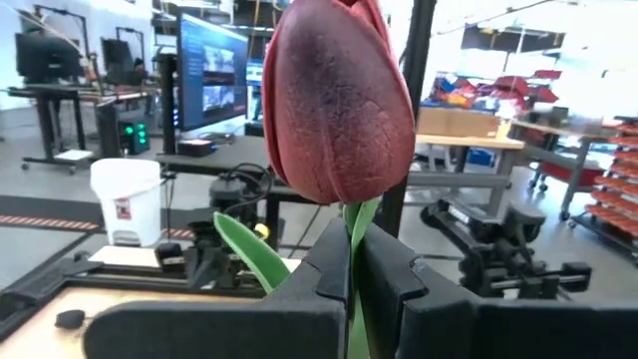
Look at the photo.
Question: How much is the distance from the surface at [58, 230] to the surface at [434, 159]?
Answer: approx. 3.80 m

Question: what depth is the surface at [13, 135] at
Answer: approx. 5.06 m

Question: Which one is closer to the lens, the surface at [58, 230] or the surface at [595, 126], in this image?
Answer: the surface at [58, 230]

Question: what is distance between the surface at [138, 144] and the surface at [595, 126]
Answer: approx. 5.99 m

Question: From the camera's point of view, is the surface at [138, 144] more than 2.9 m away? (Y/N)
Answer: Y

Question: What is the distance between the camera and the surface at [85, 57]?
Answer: approx. 4.04 m

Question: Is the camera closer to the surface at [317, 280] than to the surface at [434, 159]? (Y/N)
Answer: Y

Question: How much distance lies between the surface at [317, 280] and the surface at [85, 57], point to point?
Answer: approx. 5.23 m

